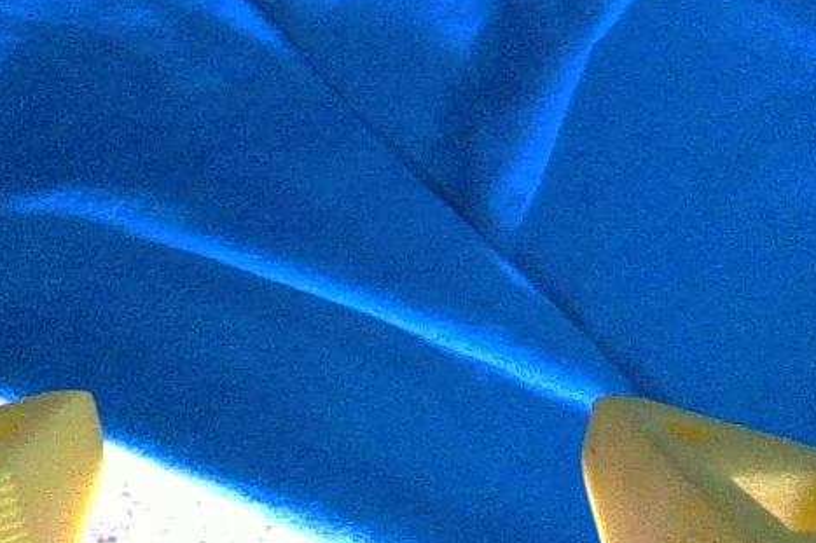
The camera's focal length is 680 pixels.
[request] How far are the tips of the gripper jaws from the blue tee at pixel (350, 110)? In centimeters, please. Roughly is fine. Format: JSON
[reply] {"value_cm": 9}
